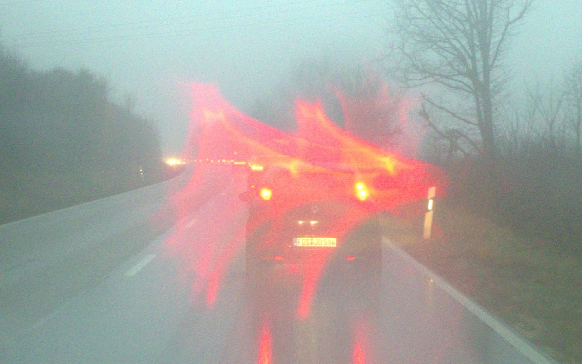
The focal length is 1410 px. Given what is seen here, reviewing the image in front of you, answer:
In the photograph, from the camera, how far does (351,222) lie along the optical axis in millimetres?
16158

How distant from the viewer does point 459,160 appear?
82.7 ft

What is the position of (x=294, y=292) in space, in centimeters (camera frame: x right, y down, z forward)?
(5, 125, 1616)

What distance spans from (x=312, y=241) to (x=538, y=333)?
418 centimetres

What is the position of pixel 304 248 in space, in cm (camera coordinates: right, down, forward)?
(15, 75, 1612)

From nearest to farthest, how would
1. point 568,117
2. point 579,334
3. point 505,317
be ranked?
point 579,334
point 505,317
point 568,117

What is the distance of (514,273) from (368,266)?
211cm

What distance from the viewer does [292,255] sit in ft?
53.1

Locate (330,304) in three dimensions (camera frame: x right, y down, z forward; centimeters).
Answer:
(44, 139, 1616)

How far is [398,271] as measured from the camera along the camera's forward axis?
52.7ft

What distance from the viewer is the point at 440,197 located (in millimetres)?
25203

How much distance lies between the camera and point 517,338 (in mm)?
11719

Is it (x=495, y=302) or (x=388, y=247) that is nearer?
(x=495, y=302)

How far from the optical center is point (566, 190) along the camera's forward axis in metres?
29.0

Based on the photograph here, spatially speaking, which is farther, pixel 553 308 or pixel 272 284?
pixel 272 284

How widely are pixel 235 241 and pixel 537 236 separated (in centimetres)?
1409

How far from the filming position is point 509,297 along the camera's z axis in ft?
50.3

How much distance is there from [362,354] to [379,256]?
1124 mm

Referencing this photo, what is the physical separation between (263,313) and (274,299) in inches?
8.7

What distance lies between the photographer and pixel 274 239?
52.5ft

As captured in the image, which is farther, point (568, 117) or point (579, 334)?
point (568, 117)

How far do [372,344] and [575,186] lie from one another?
1402cm

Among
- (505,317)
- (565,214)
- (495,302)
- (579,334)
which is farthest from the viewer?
(565,214)
